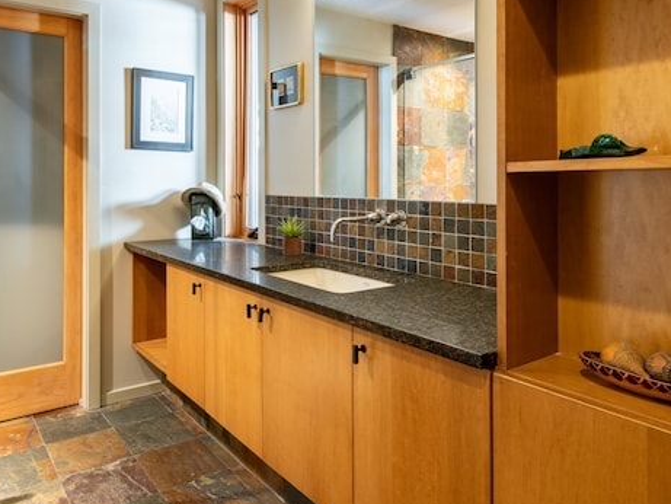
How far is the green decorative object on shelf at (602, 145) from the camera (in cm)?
103.1
